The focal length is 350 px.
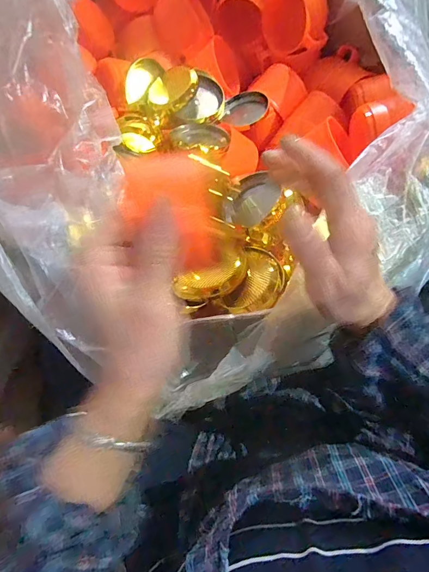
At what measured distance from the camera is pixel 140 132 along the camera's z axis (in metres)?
0.487

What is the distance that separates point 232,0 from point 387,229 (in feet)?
1.604

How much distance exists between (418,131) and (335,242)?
0.231 metres

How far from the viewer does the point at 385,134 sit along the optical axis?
389 millimetres

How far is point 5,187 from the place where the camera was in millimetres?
386

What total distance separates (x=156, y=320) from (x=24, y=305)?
201 mm

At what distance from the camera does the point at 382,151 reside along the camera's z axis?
0.382 metres

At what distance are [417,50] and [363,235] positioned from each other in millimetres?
322

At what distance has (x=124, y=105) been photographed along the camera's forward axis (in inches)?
20.87

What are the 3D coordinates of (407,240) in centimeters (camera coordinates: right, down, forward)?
(20.6, -4.8, 37.1)

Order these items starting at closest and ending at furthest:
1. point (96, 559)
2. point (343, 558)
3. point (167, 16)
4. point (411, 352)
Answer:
point (343, 558) < point (96, 559) < point (411, 352) < point (167, 16)

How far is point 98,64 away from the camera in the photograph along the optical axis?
523 mm

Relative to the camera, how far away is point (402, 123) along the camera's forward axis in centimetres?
37.9

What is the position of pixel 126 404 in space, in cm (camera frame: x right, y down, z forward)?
(-5.7, 7.7, 22.6)

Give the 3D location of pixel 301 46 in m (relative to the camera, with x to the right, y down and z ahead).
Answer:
(0.138, -0.380, 0.552)

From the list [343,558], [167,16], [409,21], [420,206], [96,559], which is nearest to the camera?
[343,558]

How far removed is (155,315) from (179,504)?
0.975 ft

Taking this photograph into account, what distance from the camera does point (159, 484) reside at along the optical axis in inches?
15.68

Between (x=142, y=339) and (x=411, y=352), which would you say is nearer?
(x=142, y=339)

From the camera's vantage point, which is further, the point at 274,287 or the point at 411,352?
the point at 274,287

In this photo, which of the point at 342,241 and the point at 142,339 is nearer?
the point at 142,339

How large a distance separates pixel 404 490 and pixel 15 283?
36.9cm

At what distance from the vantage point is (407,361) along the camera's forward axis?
275 mm
